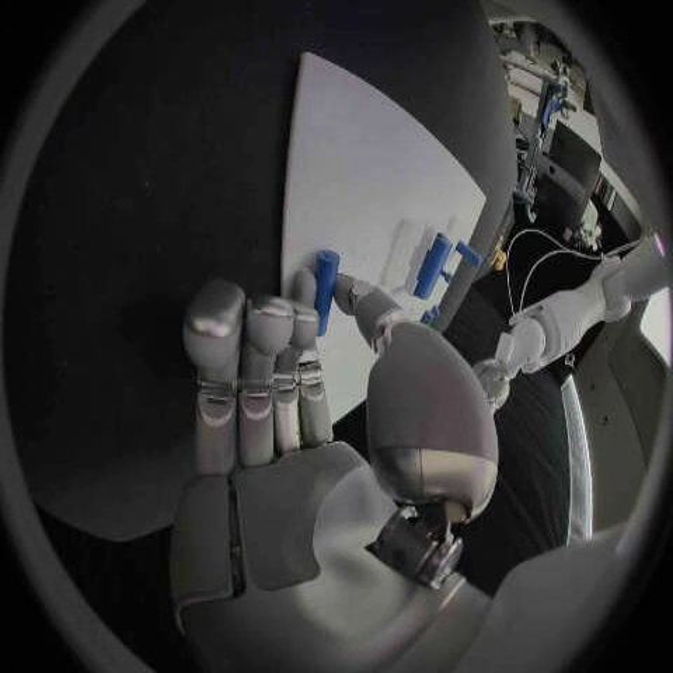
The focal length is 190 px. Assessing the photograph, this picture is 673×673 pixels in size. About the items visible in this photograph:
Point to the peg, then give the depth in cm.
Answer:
(325, 285), 12.3 cm

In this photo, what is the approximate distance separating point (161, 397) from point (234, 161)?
133 mm

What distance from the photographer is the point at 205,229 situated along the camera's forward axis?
0.076 metres

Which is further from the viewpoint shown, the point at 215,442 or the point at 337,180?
the point at 337,180

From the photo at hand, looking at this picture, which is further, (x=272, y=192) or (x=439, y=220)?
(x=439, y=220)

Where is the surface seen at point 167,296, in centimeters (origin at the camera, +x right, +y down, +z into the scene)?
(-8.7, -1.7, 7.9)

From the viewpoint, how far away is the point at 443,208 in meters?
0.178

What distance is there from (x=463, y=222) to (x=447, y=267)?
0.068 m

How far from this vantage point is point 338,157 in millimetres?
90

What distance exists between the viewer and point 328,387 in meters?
0.240

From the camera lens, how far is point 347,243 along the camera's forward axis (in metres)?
0.130

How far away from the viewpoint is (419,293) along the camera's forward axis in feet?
0.651

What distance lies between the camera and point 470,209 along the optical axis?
0.739ft

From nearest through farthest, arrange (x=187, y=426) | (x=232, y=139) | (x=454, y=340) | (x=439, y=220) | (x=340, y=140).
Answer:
(x=232, y=139) → (x=340, y=140) → (x=187, y=426) → (x=439, y=220) → (x=454, y=340)

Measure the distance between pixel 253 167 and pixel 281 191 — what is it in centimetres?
1.9

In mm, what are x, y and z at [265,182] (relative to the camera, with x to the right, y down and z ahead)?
(-33, -62, 82)

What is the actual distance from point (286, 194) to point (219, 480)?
0.376 feet

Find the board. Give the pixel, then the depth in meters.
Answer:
[370, 170], 0.106 meters

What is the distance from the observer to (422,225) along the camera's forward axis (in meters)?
0.172
